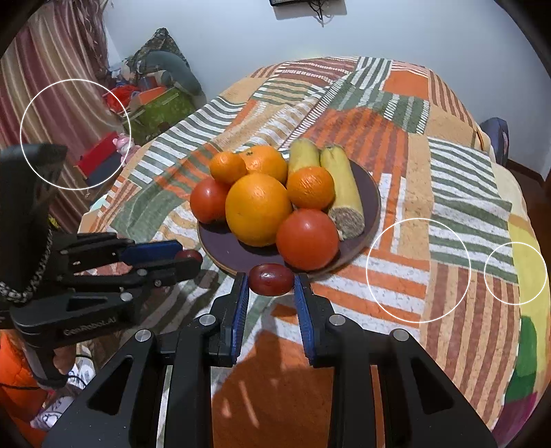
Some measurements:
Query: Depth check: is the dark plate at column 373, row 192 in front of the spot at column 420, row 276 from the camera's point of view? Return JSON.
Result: {"value": false}
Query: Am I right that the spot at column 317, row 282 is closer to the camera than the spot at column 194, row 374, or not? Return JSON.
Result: {"value": false}
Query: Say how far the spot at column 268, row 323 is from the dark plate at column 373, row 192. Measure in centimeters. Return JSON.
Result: {"value_cm": 15.4}
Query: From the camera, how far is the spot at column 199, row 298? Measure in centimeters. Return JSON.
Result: {"value_cm": 17.8}
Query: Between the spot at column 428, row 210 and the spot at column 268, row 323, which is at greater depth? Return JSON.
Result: {"value": "spot at column 428, row 210"}
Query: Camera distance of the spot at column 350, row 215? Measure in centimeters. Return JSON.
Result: {"value_cm": 16.0}
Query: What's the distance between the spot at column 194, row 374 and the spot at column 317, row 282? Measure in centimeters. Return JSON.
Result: {"value_cm": 12.5}
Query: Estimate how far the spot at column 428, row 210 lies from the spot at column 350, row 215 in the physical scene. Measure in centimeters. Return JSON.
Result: {"value_cm": 10.0}
